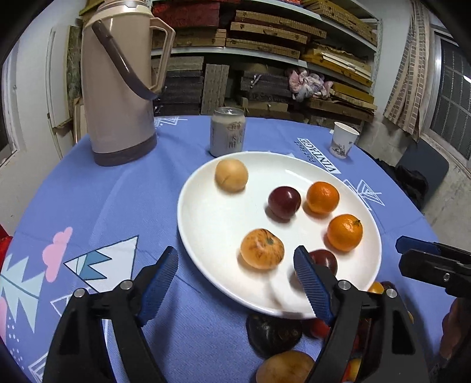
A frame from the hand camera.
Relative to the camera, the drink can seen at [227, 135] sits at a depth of 11.8 in.
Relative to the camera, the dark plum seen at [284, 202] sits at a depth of 8.0 in.
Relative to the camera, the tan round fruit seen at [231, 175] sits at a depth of 9.3 in.
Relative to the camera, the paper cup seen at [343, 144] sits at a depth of 15.4 in.
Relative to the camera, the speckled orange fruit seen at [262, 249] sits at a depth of 5.9 in.
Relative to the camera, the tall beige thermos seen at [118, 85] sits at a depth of 8.2 in.
